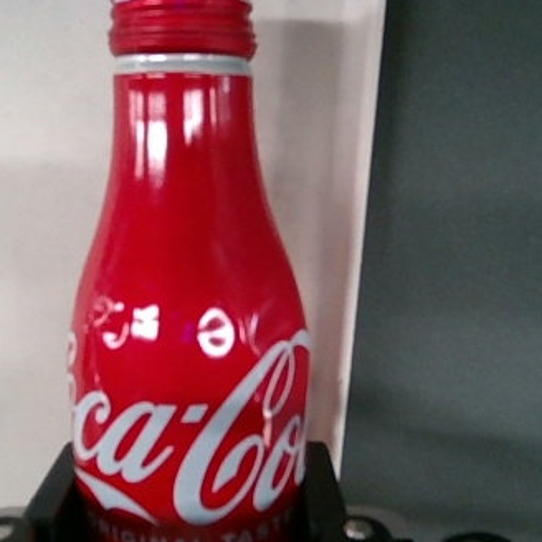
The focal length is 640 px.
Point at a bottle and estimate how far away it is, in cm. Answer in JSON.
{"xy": [189, 341], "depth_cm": 10.7}
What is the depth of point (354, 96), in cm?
17.0
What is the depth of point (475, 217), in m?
0.172
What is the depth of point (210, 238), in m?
0.109
